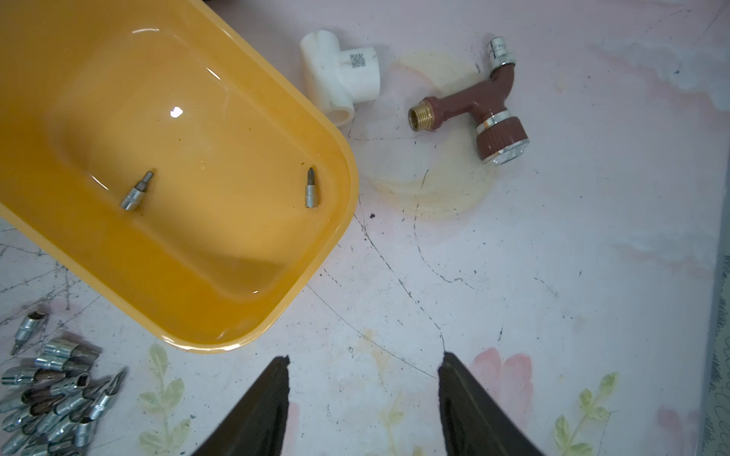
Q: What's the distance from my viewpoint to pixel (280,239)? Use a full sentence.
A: Looking through the camera, pixel (280,239) is about 22.5 cm away.
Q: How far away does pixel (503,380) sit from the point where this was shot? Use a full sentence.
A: From the viewpoint of this photo, pixel (503,380) is 25.2 cm away.
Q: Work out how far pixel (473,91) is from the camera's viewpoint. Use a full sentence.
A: Looking through the camera, pixel (473,91) is about 22.7 cm away.
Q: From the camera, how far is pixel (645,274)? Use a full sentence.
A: Measured from the camera, pixel (645,274) is 27.2 cm away.
